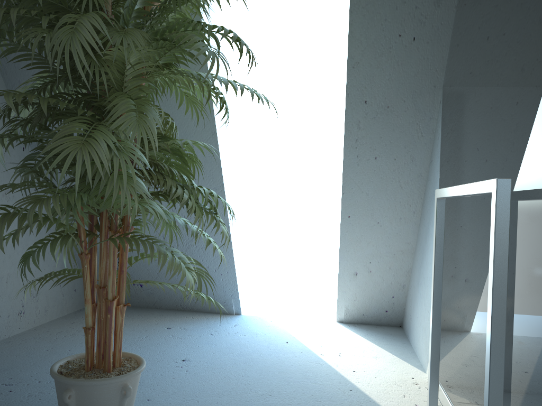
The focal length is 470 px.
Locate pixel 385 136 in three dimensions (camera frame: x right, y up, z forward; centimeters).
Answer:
(57, 34, 235)

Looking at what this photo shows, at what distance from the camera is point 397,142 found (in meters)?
2.36

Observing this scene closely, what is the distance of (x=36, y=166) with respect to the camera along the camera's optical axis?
152 centimetres

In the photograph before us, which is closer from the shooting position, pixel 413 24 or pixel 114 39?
pixel 114 39

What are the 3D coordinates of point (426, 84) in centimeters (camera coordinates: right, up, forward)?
(72, 55, 217)

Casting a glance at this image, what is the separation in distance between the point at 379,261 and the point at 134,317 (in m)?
1.64

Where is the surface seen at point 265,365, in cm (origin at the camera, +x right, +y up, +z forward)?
(-3, -80, 230)

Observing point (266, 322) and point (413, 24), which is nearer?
point (413, 24)

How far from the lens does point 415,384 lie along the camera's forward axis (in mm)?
2130

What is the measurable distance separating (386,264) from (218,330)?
43.6 inches

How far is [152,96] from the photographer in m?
1.83

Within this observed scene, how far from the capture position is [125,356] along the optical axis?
160cm

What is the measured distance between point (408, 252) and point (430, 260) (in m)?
0.49

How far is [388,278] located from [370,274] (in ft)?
0.38

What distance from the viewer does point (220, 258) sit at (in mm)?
1597

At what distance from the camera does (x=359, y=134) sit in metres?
2.37

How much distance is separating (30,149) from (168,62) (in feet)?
5.23

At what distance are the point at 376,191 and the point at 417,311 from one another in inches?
27.7

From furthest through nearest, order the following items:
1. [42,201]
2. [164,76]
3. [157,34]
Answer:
[164,76], [157,34], [42,201]

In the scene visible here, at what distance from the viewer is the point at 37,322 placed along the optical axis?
2.83 meters

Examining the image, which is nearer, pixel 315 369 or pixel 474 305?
pixel 474 305

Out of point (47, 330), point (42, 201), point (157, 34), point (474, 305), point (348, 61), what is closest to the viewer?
point (42, 201)

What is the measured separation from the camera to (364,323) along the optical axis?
3.20 m
